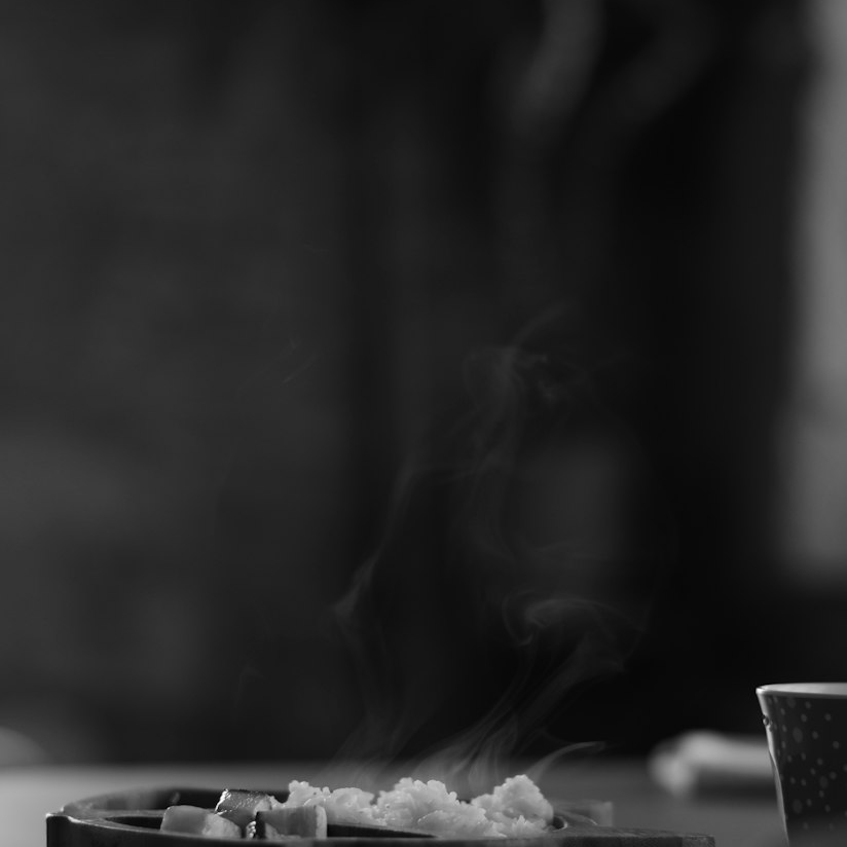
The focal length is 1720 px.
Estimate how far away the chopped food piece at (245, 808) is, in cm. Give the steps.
Edge pixels: (218, 798), (276, 805)
Actual size ≈ 2.4 cm
Size in the image = √((276 - 218)² + (805 - 798)²) = 58 px
Distance from the camera = focal length · actual size / size in the image = 1720 · 2.4 / 58 = 71.2 cm
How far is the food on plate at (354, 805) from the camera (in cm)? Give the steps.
Edge pixels: (164, 815), (552, 807)
Actual size ≈ 16.2 cm
Size in the image = √((552 - 164)² + (815 - 807)²) = 388 px
Distance from the camera = focal length · actual size / size in the image = 1720 · 16.2 / 388 = 71.8 cm
